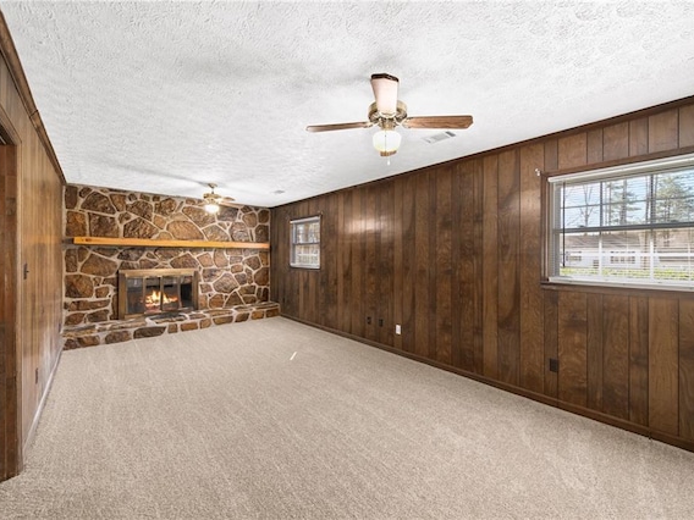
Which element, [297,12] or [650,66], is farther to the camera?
[650,66]

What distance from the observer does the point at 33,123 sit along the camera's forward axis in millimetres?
2533

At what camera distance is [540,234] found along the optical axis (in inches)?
113

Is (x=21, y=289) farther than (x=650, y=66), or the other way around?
(x=21, y=289)

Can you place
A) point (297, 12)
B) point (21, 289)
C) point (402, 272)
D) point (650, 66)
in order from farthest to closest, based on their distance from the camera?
point (402, 272), point (21, 289), point (650, 66), point (297, 12)

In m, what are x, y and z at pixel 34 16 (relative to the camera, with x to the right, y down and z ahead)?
(-1.40, -1.10, 1.51)

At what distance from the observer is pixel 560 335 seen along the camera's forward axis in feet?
9.01

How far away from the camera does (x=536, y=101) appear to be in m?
2.19

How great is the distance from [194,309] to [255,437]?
4.38m

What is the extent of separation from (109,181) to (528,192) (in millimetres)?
5389

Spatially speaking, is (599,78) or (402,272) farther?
(402,272)

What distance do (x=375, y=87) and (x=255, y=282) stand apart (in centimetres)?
586

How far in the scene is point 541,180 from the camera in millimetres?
2838

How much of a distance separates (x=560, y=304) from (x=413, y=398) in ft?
5.11

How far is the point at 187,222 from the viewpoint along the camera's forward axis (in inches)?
236

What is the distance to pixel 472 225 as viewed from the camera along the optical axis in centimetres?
340

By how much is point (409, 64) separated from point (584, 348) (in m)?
2.59

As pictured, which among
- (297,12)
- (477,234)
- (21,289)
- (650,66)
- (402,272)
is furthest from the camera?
(402,272)

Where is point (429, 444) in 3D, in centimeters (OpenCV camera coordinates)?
(58, 129, 222)

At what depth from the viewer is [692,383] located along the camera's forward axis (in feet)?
6.88

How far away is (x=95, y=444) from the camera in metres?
2.27

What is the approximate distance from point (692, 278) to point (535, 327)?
1.12 meters

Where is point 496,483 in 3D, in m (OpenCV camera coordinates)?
(0.87, 1.30, 1.83)
